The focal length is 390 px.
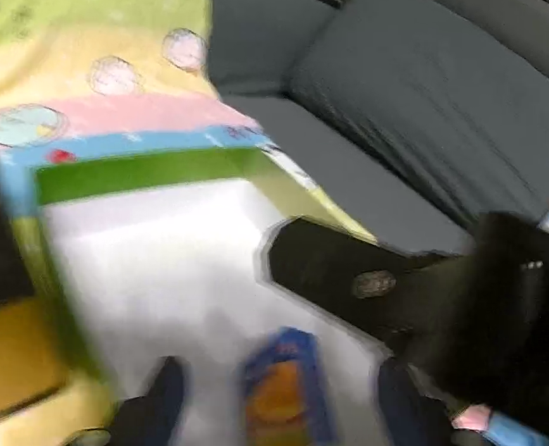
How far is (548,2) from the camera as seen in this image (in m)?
0.607

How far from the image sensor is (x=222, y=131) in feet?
1.698

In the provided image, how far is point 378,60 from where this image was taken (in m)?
0.677

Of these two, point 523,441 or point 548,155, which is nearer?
point 523,441

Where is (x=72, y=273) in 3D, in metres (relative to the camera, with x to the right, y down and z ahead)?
(-0.148, 0.034, 0.257)

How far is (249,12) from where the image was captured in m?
0.677

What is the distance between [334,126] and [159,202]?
1.608 ft

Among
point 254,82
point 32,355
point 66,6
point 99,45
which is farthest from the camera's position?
point 254,82

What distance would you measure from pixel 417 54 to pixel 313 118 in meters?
0.240

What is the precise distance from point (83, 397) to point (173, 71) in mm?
527

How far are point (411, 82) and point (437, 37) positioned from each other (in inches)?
5.03

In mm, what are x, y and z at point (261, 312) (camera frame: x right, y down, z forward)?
(-10, 67, 291)

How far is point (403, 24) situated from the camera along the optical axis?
67.5 cm

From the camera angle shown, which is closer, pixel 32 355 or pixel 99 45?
pixel 32 355

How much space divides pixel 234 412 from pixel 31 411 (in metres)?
0.124

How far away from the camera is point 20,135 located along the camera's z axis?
1.202ft

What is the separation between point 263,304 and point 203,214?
110 millimetres

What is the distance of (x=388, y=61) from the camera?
66.9 cm

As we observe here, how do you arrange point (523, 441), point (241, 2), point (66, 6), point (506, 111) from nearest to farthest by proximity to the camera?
point (523, 441) < point (66, 6) < point (506, 111) < point (241, 2)

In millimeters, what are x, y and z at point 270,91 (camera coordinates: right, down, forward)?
(-10, -276, 786)

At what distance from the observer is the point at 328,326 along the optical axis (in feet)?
0.981

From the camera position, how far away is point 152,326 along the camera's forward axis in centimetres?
24.8

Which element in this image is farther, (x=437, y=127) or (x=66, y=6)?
(x=437, y=127)
